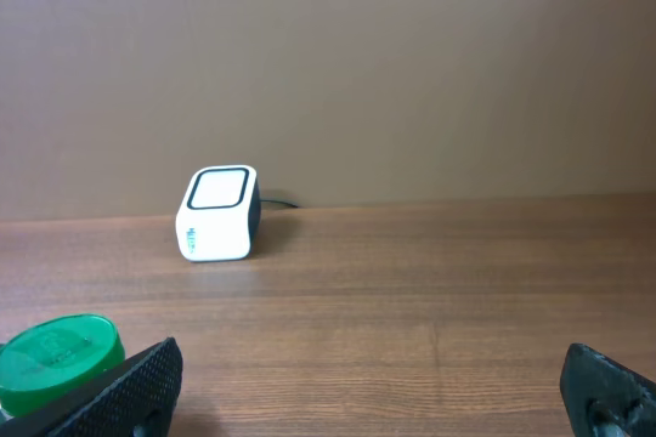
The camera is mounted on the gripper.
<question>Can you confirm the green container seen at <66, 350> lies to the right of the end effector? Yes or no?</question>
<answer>no</answer>
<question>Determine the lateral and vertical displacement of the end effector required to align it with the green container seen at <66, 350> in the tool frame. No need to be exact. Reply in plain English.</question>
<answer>It's 20 centimeters to the left and 11 centimeters down.</answer>
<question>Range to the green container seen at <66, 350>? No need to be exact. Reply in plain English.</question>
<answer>It's roughly 25 centimeters from the lens.</answer>
